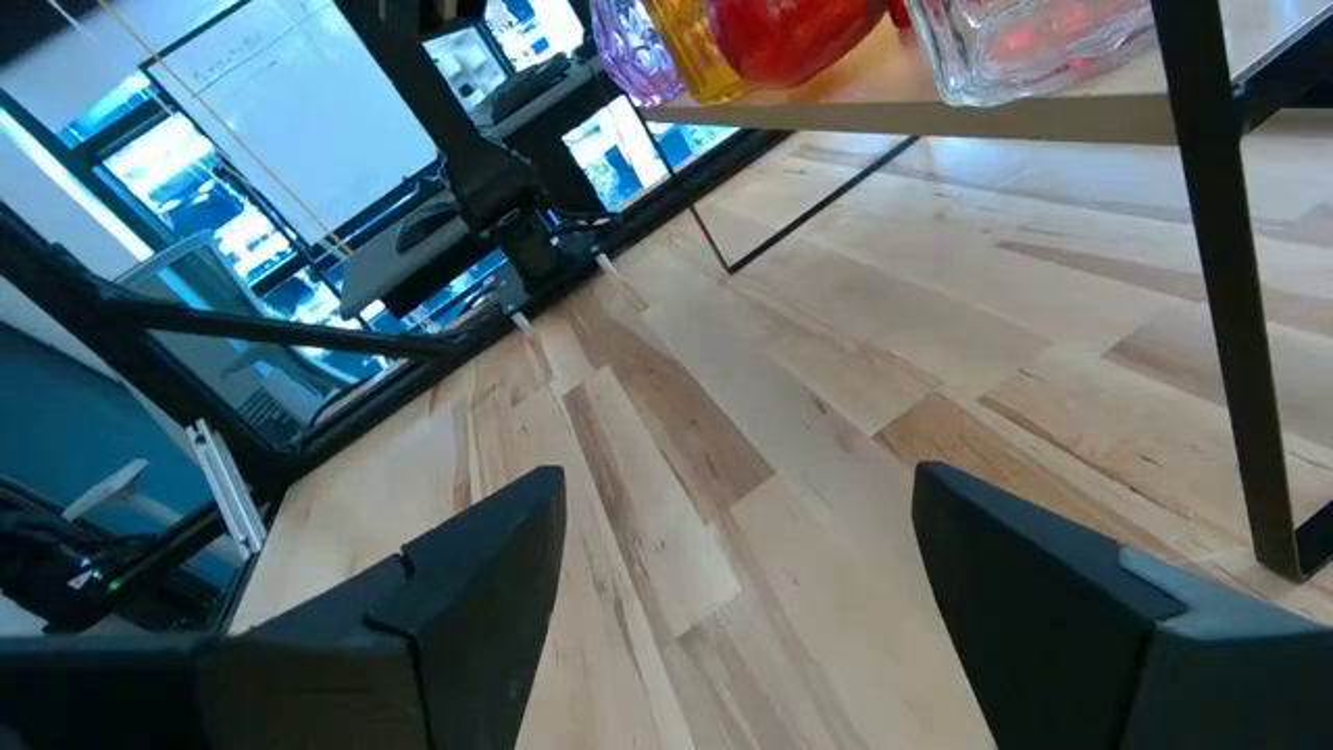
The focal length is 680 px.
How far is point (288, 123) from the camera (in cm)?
288.3
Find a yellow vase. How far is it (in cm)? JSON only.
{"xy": [715, 84], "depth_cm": 32.6}
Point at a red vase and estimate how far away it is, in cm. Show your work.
Position in the image: (784, 38)
Opposite edges: (719, 43), (857, 43)
Apparent span = 857 - 719 = 138 px
True span ~ 5.0 cm
Distance from the camera = focal length * true span / apparent span = 680 * 5.0 / 138 = 24.6 cm
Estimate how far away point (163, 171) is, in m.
2.885
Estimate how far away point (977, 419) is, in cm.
29.2
